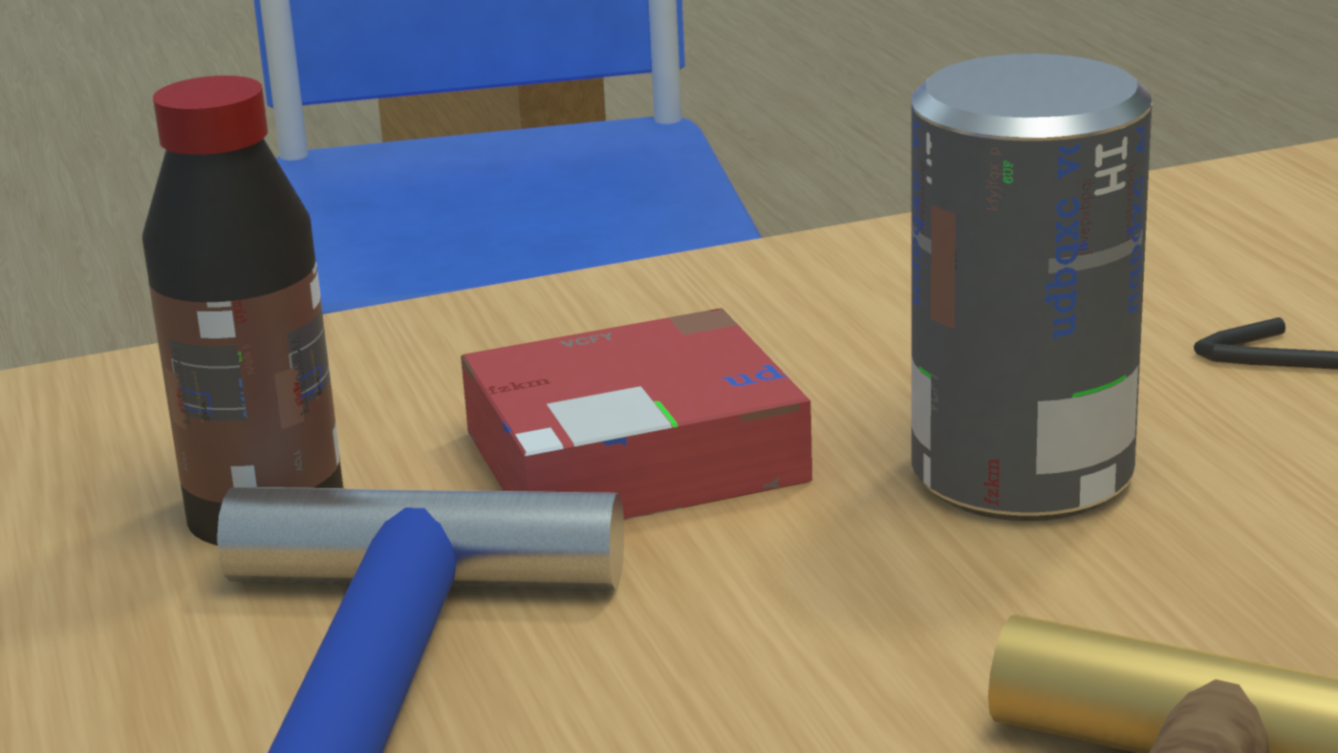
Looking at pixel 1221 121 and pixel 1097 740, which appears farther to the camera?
pixel 1221 121

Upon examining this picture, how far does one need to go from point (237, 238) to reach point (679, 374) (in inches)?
5.65

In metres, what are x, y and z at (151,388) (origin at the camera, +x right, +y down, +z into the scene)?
(-0.175, 0.004, 0.756)

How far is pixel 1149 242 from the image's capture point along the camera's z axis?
833 millimetres

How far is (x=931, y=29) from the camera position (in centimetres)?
413.5

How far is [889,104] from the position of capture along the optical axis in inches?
147.48

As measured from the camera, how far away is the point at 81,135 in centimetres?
380.0

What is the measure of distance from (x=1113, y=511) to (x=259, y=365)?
0.249m

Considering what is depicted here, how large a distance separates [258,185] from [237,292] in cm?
3.0

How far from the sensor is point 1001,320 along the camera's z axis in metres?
0.615

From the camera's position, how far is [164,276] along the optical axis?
0.620 meters

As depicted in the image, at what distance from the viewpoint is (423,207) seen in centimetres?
208.0

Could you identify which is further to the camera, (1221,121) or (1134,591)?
(1221,121)

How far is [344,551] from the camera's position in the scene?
0.614 m

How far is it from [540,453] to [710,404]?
5.5 cm

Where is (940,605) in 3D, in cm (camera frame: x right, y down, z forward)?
(7.4, 6.2, 60.4)

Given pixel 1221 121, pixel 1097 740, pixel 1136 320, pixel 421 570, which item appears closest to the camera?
pixel 1097 740
